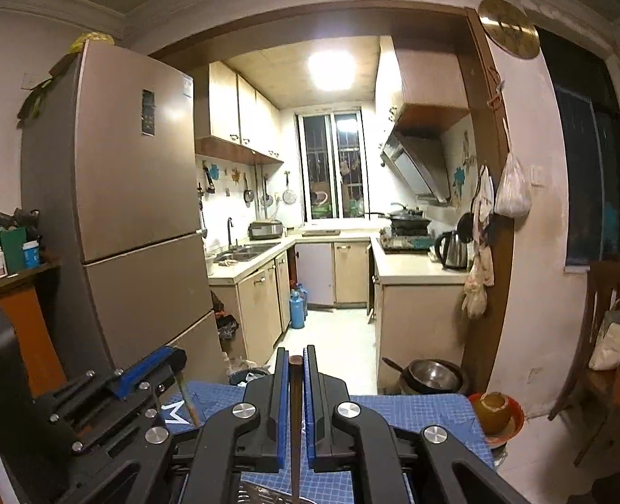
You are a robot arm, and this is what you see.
closer to camera (the blue star-print cloth @ column 415, row 416 vs the tall fridge @ column 129, row 206): blue star-print cloth
the spot at column 343, row 203 z distance from camera (mm): 3387
camera proximity the red dish @ column 518, row 421 vs the metal basin @ column 433, row 374: red dish
the spot at column 487, row 368 z distance from camera (mm): 1128
3D dist the tall fridge @ column 129, row 206 to the red dish @ column 518, row 421 (mm): 1774
further back: the spot at column 156, row 373 or the spot at column 371, row 69: spot at column 371, row 69
distance from camera to the spot at column 455, row 95 (mm): 1167
